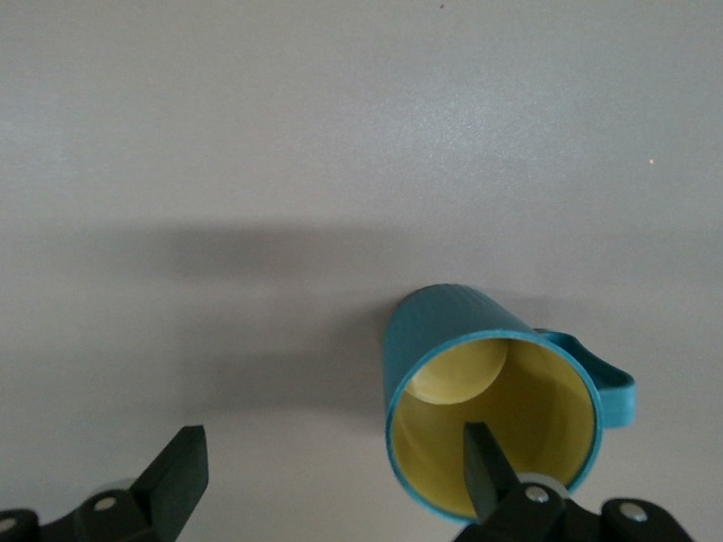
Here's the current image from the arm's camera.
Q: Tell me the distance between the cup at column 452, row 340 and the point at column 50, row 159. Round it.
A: approx 23cm
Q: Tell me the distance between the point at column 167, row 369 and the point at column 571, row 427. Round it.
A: approx 21cm
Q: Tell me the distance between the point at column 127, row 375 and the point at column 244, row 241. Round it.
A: approx 11cm
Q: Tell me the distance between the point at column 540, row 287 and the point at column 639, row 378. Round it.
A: approx 8cm
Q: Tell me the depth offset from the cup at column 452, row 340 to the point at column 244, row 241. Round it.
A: By about 8cm.
